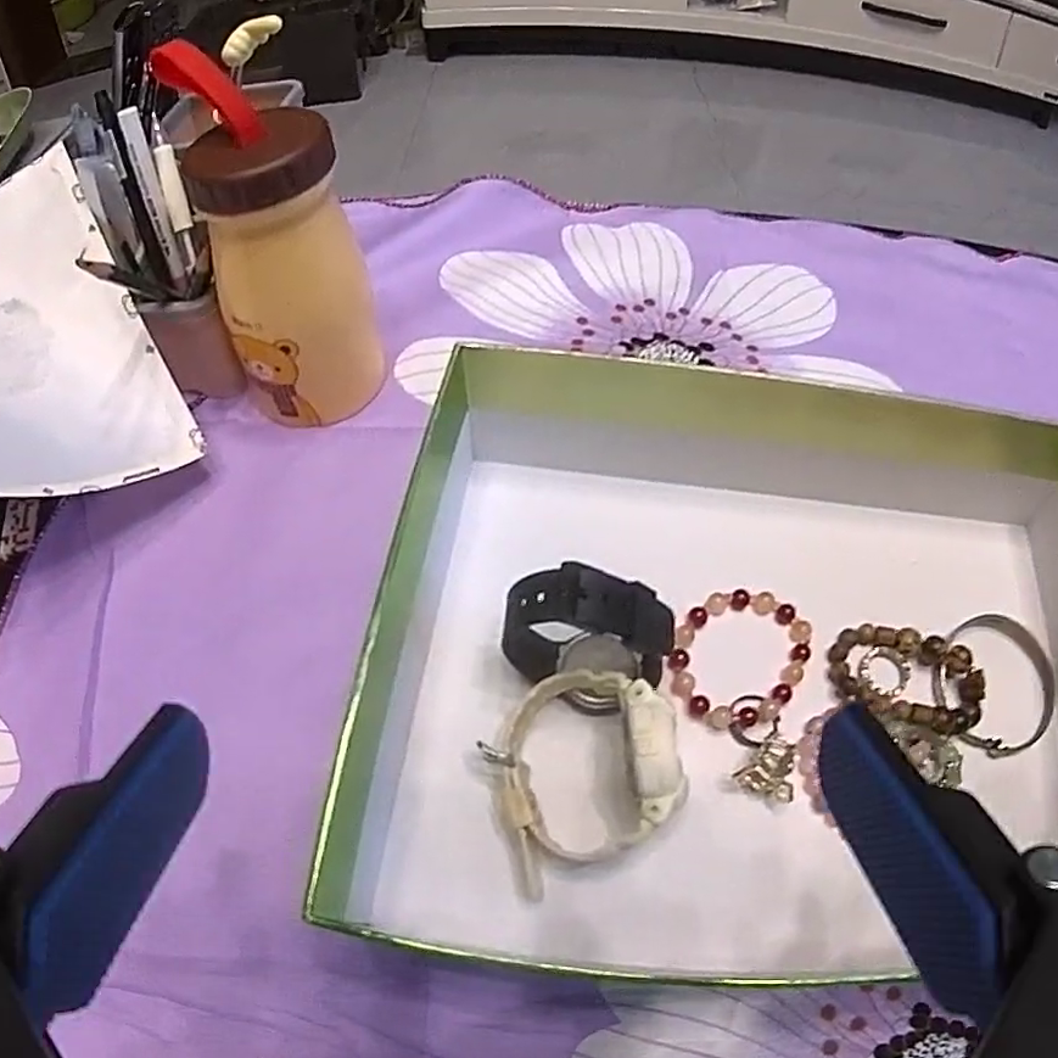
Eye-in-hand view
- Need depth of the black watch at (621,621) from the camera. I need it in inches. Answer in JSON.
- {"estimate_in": 8.8}
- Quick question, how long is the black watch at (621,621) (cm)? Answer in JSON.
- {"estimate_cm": 5.5}
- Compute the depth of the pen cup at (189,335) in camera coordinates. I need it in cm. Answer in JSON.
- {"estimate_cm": 32.4}
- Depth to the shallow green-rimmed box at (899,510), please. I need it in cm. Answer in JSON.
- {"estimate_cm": 31.0}
